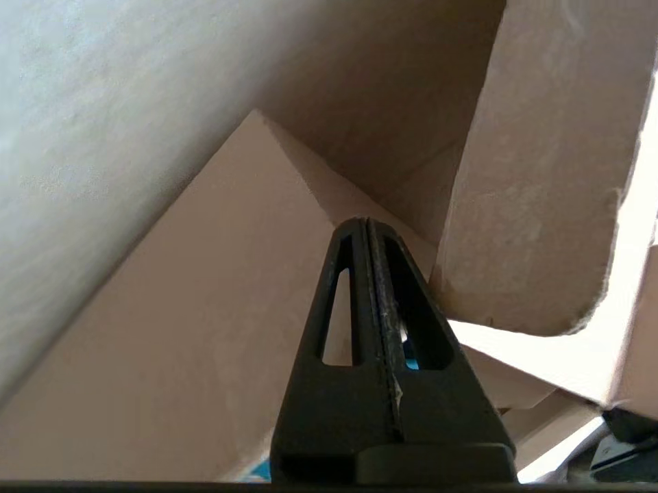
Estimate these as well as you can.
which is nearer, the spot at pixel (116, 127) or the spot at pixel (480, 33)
spot at pixel (116, 127)
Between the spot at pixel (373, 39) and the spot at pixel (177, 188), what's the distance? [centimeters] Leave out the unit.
13.8
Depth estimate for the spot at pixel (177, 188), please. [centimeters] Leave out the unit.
24.8
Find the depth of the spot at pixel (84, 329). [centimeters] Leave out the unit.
25.1
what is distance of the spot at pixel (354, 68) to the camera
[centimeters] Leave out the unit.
25.4
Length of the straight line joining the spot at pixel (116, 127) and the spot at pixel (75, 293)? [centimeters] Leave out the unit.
10.2
